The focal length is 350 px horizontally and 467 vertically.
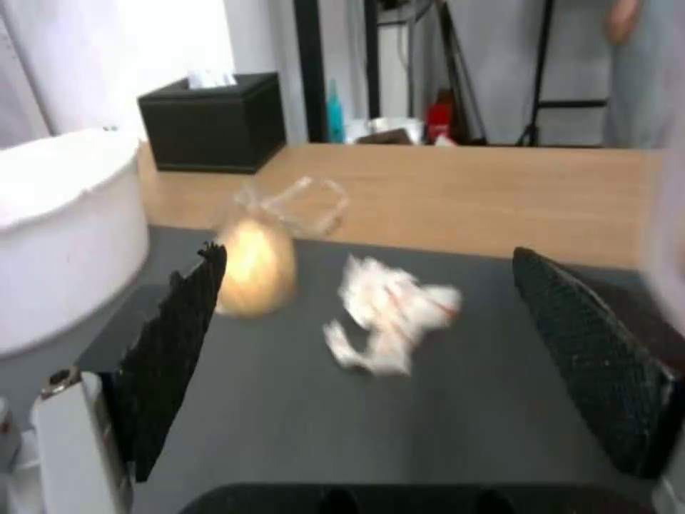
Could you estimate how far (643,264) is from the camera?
0.998ft

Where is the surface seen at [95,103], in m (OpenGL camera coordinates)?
(-0.543, 0.254, -0.746)

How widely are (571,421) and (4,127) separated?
117.7 centimetres

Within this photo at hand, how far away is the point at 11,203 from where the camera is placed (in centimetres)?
40.4

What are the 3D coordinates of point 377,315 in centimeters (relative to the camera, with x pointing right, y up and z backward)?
(2.5, -3.3, -26.7)

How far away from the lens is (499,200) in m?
0.404

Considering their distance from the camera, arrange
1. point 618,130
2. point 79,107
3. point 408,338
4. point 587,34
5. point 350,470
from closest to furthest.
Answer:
1. point 350,470
2. point 408,338
3. point 79,107
4. point 618,130
5. point 587,34

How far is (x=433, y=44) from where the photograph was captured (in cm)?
236.9

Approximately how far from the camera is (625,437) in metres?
0.077

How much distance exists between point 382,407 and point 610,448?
160 millimetres

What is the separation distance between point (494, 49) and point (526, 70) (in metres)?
0.239

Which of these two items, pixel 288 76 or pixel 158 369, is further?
pixel 288 76

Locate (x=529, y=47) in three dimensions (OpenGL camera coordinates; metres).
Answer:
(1.205, 1.033, -2.239)

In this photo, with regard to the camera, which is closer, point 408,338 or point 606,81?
point 408,338

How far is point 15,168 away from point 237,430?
396 mm

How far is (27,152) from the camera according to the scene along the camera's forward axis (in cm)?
40.9

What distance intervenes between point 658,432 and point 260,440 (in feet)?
0.673

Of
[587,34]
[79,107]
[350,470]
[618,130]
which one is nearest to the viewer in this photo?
[350,470]

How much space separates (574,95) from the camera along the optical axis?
7.328 ft

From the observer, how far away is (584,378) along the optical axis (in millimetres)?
90

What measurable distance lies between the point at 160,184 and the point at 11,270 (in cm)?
30.9

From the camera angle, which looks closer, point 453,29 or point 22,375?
point 22,375

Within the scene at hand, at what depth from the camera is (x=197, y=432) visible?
9.20 inches
